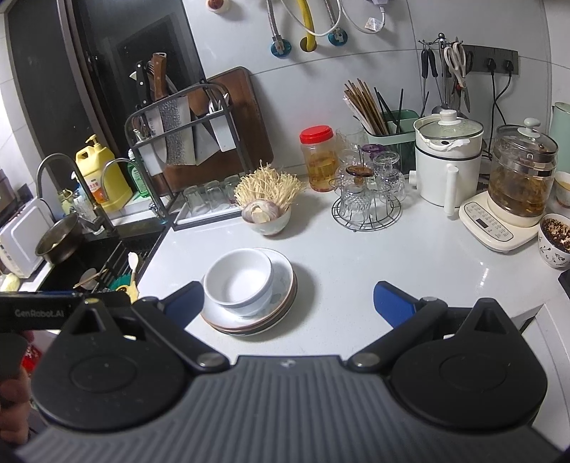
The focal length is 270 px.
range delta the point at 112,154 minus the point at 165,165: 24.1 cm
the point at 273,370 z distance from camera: 5.3 cm
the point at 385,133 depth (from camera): 64.8 cm
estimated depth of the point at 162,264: 64.3 cm
